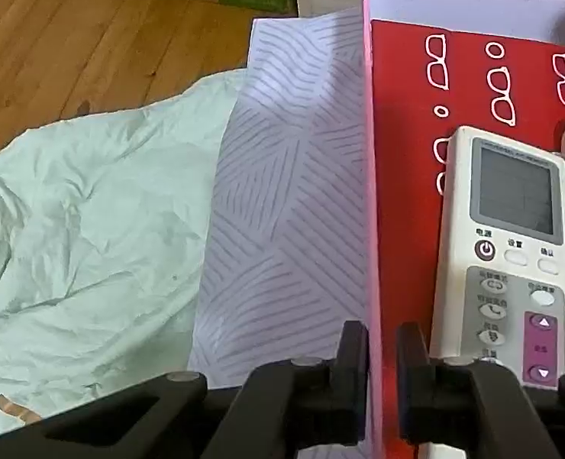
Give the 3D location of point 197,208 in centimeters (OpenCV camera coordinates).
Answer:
(-9.9, -2.3, 66.1)

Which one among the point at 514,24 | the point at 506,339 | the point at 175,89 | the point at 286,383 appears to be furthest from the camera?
the point at 175,89

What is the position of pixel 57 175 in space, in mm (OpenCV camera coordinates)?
(-288, -65, 686)

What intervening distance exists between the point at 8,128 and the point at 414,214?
2.556 ft

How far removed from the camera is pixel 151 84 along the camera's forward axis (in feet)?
2.68

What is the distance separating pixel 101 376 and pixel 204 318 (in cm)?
37.4

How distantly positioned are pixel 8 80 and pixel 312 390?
0.95 m

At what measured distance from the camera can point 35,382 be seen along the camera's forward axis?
571 millimetres

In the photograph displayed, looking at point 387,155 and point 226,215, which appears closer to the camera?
point 387,155

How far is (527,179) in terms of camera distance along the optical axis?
217mm

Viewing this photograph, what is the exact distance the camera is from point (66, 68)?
2.823 feet

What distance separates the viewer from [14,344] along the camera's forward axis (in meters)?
0.59

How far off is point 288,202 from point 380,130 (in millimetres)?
54

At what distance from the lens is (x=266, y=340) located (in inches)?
9.19

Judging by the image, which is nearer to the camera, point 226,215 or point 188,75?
point 226,215

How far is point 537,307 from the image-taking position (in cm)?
18.9

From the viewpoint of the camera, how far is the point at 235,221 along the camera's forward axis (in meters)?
0.27

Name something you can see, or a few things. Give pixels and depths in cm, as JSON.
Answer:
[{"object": "pale green blanket", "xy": [66, 250], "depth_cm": 64.9}, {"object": "striped sheet", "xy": [279, 189], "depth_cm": 26.7}]
